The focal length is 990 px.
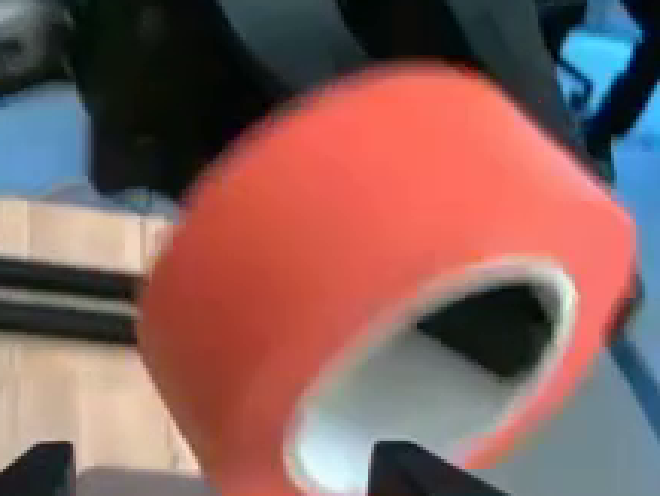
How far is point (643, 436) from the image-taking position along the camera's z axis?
2.432m

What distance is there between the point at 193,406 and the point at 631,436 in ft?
7.990

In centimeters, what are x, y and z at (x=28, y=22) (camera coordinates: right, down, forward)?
(-4.7, -3.6, 15.1)

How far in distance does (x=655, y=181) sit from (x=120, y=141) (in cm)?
364.1

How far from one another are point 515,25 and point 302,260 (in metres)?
0.066

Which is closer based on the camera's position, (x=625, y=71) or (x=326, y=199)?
(x=326, y=199)

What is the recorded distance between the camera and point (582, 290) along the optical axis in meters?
0.130

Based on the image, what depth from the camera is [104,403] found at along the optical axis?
73.8 centimetres

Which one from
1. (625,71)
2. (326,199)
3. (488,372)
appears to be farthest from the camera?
(625,71)

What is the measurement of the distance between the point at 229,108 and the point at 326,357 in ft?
0.196

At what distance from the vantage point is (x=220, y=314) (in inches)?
4.59

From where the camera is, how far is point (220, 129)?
0.164 m

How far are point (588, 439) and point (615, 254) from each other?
7.633 feet

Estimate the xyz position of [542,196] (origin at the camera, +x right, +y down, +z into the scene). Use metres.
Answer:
(0.024, -0.006, 0.120)

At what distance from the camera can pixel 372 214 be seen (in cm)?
11.2

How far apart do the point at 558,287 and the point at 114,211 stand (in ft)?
2.757

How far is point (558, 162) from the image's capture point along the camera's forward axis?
0.413 ft

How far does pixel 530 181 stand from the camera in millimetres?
120

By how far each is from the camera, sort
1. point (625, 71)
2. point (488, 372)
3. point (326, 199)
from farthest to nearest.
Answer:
point (625, 71), point (488, 372), point (326, 199)

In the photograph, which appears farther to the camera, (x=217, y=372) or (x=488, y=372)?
(x=488, y=372)

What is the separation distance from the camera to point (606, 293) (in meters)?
0.135

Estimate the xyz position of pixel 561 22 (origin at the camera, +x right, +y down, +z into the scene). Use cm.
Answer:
(4.9, -4.9, 23.2)

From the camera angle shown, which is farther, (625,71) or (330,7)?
(625,71)
